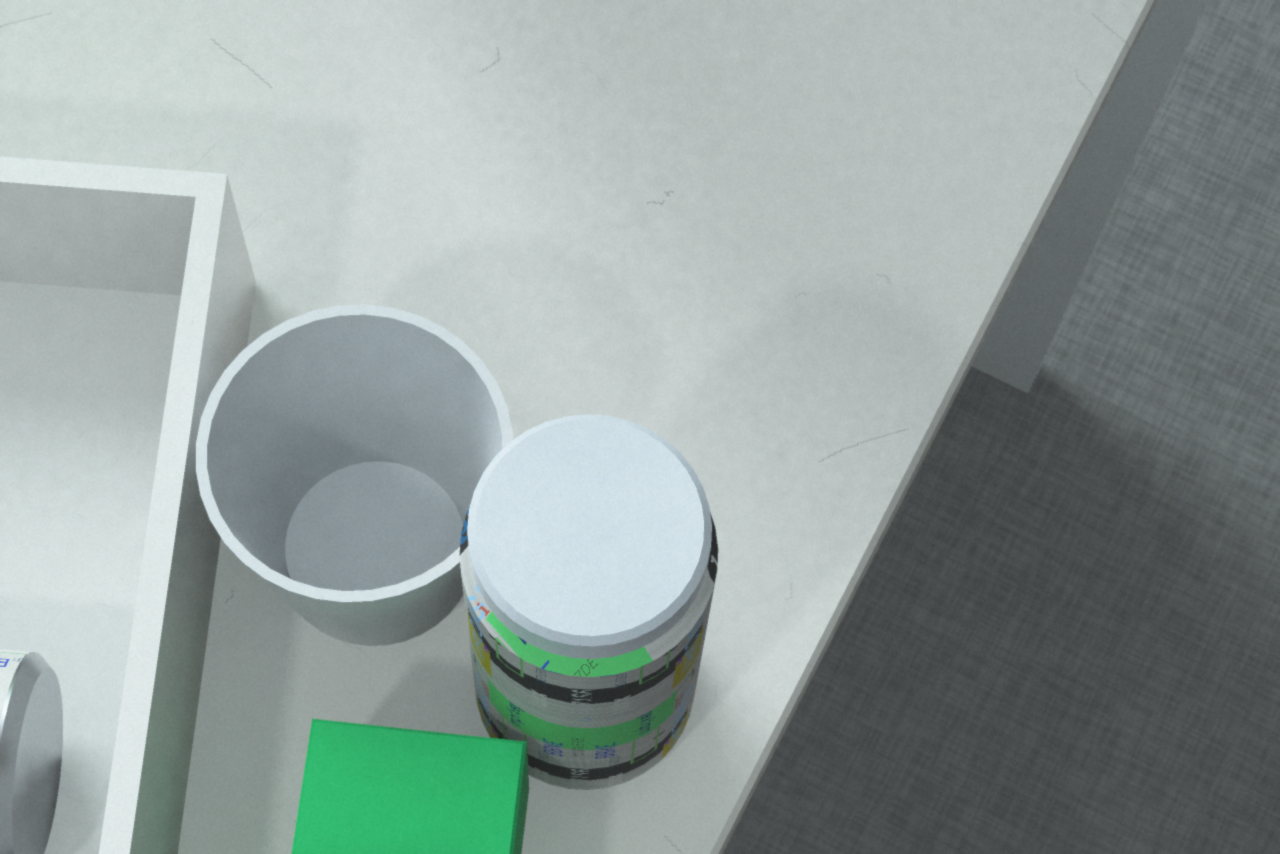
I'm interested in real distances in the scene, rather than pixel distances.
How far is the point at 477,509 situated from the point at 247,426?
122mm

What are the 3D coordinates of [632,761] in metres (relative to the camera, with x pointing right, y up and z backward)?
(-0.002, -0.094, -0.730)

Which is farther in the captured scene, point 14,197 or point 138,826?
point 14,197

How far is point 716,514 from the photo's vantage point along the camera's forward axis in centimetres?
78.7

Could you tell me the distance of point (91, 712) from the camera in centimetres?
75.7

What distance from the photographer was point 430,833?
27.21 inches

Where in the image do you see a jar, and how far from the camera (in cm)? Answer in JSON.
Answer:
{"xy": [588, 597], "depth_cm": 62.2}

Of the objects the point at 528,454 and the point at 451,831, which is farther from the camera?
the point at 451,831

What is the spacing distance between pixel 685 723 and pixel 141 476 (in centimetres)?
18.0

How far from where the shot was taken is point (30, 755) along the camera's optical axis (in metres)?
0.705

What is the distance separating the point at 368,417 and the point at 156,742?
4.72 inches

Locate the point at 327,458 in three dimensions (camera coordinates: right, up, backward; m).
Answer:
(-0.093, -0.009, -0.776)

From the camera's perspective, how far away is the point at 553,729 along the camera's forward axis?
27.13 inches

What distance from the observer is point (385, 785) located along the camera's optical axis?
69.6 cm

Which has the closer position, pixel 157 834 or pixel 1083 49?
pixel 157 834

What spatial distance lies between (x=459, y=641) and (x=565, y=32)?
0.207 metres

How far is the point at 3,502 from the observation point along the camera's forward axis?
0.779 meters

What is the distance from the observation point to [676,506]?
24.84 inches
